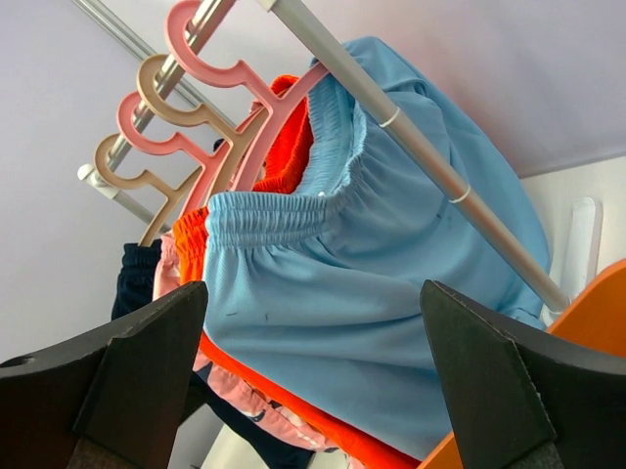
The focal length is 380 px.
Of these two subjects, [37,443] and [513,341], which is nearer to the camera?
[37,443]

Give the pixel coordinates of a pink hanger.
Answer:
(177, 30)

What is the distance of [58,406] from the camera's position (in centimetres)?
6.5

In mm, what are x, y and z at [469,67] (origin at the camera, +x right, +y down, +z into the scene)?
(232, -261, 581)

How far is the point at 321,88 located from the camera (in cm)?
42.1

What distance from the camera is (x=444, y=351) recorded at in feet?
0.410

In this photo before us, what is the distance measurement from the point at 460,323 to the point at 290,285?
0.689 feet

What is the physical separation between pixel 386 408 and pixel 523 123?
0.511 meters

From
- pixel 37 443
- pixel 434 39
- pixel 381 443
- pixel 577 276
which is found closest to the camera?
pixel 37 443

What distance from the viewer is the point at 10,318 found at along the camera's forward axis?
0.709 meters

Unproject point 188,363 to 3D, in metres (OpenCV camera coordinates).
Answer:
(-0.043, 0.042, 0.128)

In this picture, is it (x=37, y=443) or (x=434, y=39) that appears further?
(x=434, y=39)

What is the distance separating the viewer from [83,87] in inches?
31.62

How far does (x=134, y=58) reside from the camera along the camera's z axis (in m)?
0.866

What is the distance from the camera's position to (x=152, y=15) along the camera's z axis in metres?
0.775

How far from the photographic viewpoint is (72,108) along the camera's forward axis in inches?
31.10

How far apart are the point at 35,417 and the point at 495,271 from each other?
51.5cm

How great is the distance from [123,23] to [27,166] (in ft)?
1.222
